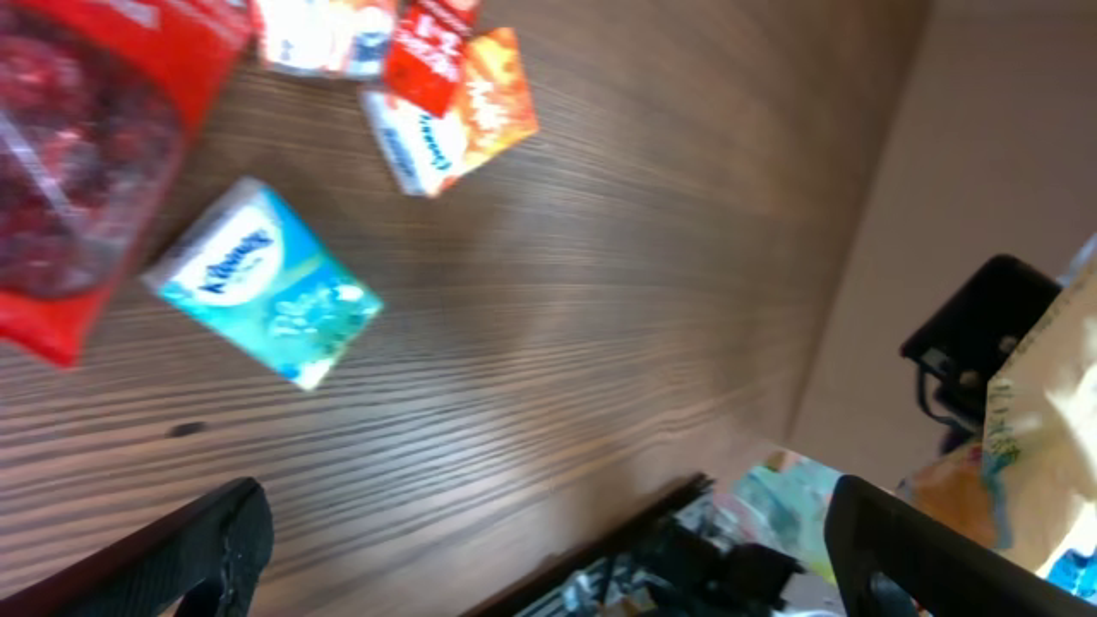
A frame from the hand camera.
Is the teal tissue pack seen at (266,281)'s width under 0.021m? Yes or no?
No.
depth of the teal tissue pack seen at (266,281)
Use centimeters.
20.3cm from the camera.
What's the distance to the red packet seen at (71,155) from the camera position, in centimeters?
14.0cm.
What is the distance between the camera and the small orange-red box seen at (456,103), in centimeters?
Estimated at 23.7cm.
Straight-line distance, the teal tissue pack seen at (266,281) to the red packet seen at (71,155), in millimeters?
71mm or so.
